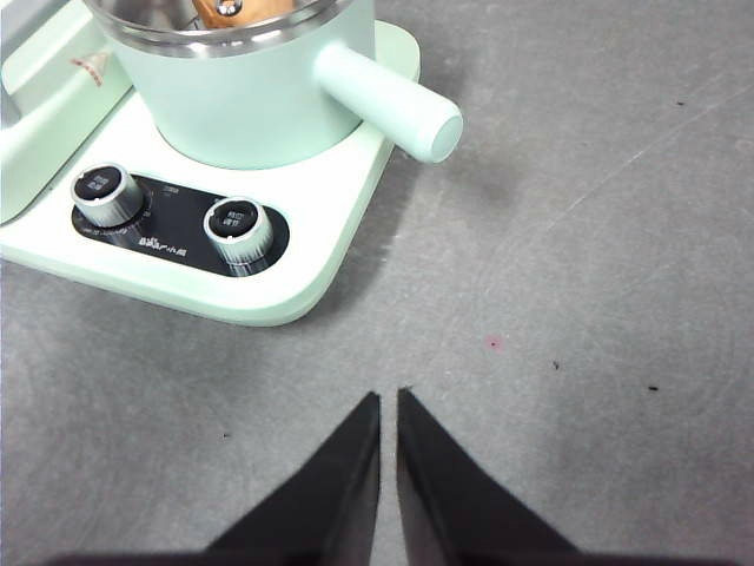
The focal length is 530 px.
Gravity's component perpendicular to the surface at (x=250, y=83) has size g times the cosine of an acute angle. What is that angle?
89 degrees.

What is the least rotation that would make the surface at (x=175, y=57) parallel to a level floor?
86 degrees.

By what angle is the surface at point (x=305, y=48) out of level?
87 degrees.

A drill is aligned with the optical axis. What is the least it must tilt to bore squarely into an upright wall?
58 degrees.

